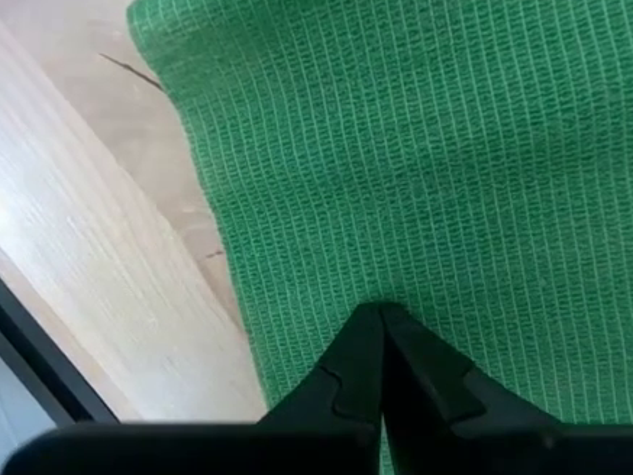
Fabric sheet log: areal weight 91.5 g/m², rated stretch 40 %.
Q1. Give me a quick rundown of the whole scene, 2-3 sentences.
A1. A piece of green fabric covers most of the view, lying over a light wood-look surface with a few dark marks. The gripper pokes in from below, over the fabric. A dark edge with a grey-blue area beyond it shows at lower left.

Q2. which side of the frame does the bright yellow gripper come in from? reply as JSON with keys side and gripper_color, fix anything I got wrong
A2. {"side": "bottom", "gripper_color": "black"}

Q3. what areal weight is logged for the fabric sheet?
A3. 91.5 g/m²

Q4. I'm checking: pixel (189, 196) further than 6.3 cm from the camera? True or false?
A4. true

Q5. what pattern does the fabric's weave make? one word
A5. Grid

